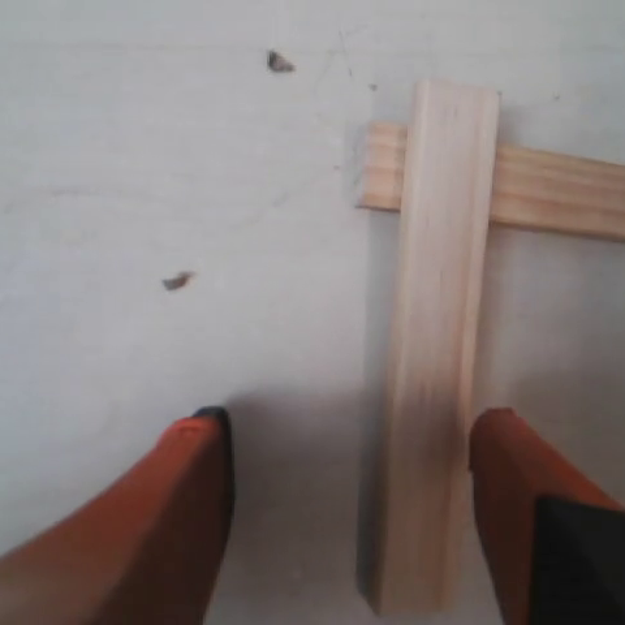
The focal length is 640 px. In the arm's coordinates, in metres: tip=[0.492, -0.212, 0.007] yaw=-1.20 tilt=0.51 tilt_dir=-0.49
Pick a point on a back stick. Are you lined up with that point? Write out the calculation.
Back stick: at (572, 193)
Where the gripper would land: (318, 426)
Gap right in the image ≈ 0.061 m
Gap up in the image ≈ 0.052 m
Image right, in the arm's axes = (cos(yaw), sin(yaw)) = (cos(-1.20), sin(-1.20)) = (0.362, -0.932)
Image up, in the arm's axes = (-sin(yaw), cos(yaw)) = (0.932, 0.362)
Move = gap right × image right + gap up × image up = 0.061 × (0.362, -0.932) + 0.052 × (0.932, 0.362) = (0.071, -0.038) m
Goal = tip + move = (0.492, -0.212) + (0.071, -0.038) = (0.563, -0.250) m
Length of the move = √(0.071² + (-0.038)²) = 0.081 m
Lined up (within 0.02 m)? 0.081 ≥ 0.02, so no
